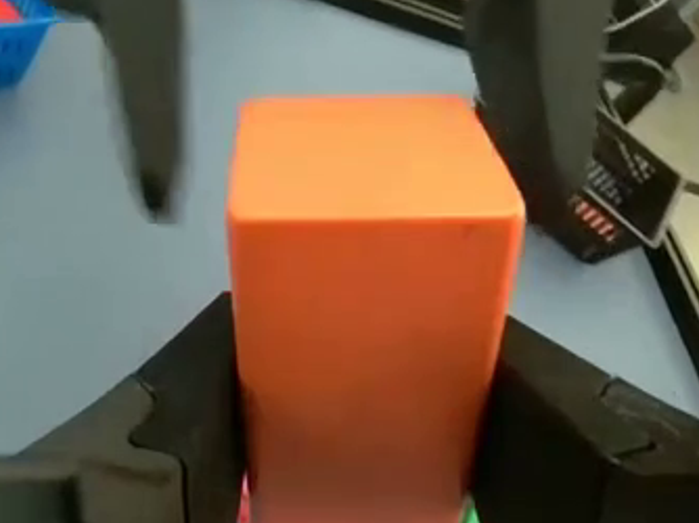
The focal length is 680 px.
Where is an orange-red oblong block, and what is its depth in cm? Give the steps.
Pixel: (371, 262)
Endpoints: (235, 329), (503, 329)
Apparent span = 503 - 235 = 268 px
Physical span ≈ 2.9 cm
Depth = focal length * physical span / apparent span = 680 * 2.9 / 268 = 7.4 cm
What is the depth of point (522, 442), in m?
0.074
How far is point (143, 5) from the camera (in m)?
0.089
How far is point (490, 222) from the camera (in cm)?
6.6
